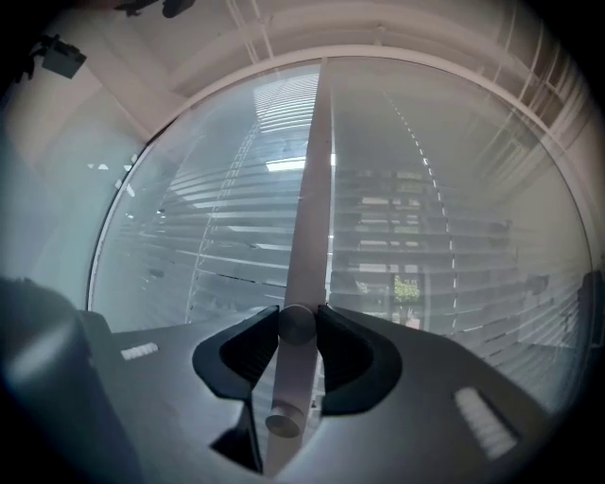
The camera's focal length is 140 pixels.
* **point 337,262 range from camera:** 15.3 centimeters
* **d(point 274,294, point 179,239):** 20.8 centimeters
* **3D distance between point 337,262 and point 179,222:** 29.1 centimeters
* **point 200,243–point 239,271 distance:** 8.9 centimeters
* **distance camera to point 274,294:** 15.0 centimeters
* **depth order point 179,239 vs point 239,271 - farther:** point 179,239
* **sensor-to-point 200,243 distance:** 19.6 centimeters
